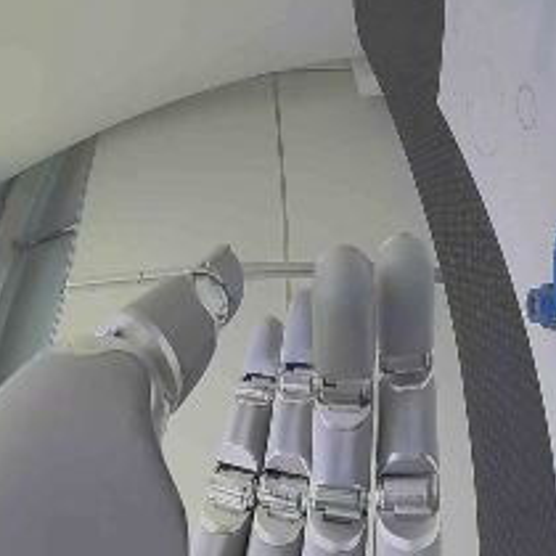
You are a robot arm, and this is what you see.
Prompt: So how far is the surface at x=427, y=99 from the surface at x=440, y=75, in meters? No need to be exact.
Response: roughly 0.05 m

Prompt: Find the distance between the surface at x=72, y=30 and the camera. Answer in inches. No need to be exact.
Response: roughly 44 in

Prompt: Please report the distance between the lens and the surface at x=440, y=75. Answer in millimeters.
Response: roughly 341 mm

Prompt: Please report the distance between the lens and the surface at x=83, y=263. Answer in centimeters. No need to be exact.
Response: roughly 140 cm

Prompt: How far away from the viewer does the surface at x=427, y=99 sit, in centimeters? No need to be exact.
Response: roughly 39 cm

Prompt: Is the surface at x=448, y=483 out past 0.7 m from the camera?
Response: yes

